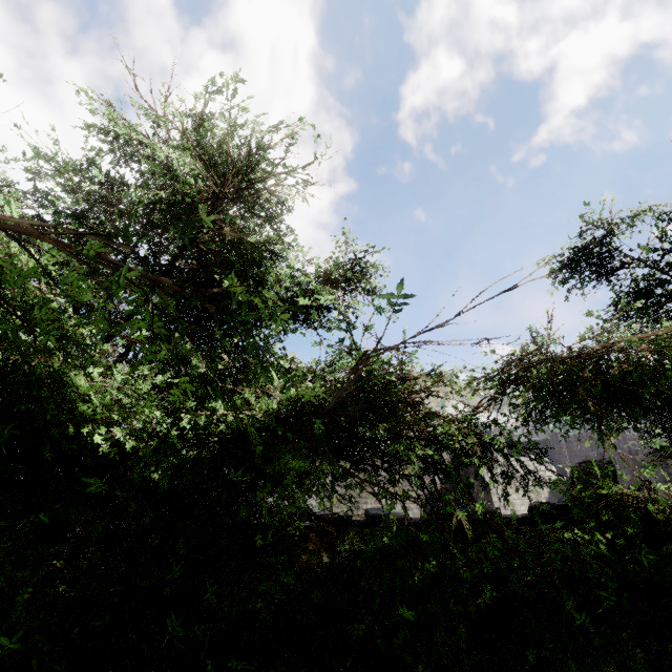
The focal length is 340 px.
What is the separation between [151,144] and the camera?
4.52 meters

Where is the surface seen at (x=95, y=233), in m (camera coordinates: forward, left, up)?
(1.30, 0.93, 0.40)

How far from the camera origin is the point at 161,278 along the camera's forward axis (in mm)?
1349

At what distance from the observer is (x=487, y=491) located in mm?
23125

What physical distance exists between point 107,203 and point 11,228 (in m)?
2.94

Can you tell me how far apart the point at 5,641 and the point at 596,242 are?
28.7ft

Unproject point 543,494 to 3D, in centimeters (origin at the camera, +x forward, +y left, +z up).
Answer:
(2783, -1718, -1309)

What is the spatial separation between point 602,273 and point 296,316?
593cm

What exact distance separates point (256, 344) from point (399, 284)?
0.94m

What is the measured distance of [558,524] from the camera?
11.7 feet

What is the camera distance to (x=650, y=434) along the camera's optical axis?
572 cm

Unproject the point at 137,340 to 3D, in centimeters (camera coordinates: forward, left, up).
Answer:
(328, 194, -5)

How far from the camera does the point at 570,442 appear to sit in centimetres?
3581

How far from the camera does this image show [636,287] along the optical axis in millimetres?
5906

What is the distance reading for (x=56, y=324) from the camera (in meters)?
1.04

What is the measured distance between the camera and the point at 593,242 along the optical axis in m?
6.42

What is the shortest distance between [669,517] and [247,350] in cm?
436
